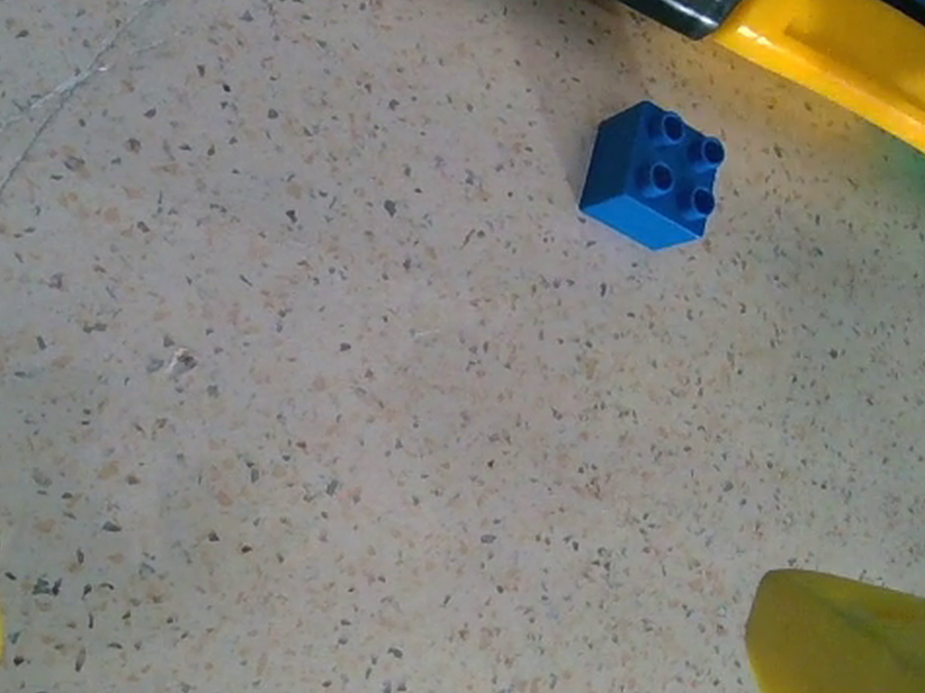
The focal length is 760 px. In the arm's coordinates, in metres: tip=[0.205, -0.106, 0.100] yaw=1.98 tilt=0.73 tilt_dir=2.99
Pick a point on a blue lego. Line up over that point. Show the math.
Blue lego: at (653, 164)
Going straight down, the gripper lands at: (203, 521)
Offset right in the image ≈ 0.117 m
Offset up in the image ≈ 0.095 m
Image right, in the arm's axes = (cos(yaw), sin(yaw)) = (cos(1.98), sin(1.98)) = (-0.398, 0.917)
Image up, in the arm's axes = (-sin(yaw), cos(yaw)) = (-0.917, -0.398)
Move = offset right × image right + offset up × image up = 0.117 × (-0.398, 0.917) + 0.095 × (-0.917, -0.398) = (-0.134, 0.069) m
Target = tip + move = (0.205, -0.106) + (-0.134, 0.069) = (0.071, -0.037) m
Distance to move = √((-0.134)² + 0.069²) = 0.151 m
Lined up before moving (within 0.02 m)? 0.151 ≥ 0.02, so no
